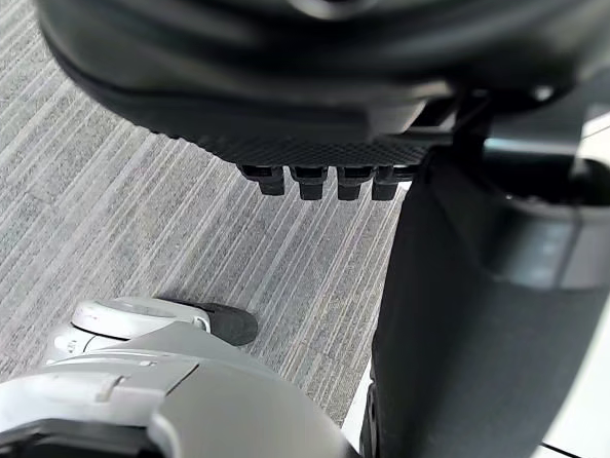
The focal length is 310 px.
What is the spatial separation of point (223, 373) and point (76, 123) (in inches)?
26.94

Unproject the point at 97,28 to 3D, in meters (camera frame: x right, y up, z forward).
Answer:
(-0.030, 0.029, 0.049)

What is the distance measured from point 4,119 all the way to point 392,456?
2.520 ft

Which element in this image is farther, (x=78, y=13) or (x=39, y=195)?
(x=39, y=195)

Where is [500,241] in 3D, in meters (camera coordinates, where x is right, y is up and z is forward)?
(0.025, -0.002, 0.038)

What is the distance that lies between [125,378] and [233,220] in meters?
0.57

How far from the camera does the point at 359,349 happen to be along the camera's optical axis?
63.9 centimetres

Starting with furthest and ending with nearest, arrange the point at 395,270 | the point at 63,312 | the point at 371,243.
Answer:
the point at 371,243
the point at 63,312
the point at 395,270

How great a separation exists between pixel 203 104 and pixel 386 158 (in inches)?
1.68

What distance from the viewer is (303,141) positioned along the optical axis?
0.227 ft

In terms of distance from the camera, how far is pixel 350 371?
0.62 metres

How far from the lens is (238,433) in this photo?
0.06 m

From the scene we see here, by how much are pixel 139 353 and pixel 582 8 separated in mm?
108

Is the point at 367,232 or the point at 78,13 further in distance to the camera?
the point at 367,232

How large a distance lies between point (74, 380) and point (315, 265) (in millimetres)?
587

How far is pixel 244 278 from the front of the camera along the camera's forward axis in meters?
0.61

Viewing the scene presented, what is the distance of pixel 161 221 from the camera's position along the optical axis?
0.60m

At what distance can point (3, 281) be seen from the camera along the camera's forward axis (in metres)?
0.53

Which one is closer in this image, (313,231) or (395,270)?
(395,270)

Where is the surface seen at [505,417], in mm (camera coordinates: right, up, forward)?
(31, -29, 43)

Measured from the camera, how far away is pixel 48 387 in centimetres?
6.7

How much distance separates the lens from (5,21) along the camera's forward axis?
592 mm

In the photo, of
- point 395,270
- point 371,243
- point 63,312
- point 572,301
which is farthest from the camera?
point 371,243
